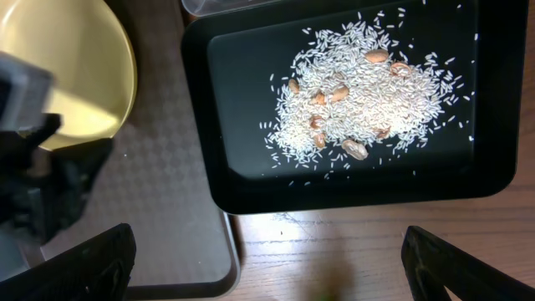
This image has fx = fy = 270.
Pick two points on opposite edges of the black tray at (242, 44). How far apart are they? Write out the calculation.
Physical size ≈ 27.8 cm
Edges: (195, 111), (520, 90)
Apparent size = sqrt((520 - 195)^2 + (111 - 90)^2) = 326 px
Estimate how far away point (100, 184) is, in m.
0.332
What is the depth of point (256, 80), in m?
0.274
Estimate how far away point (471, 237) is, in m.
0.288
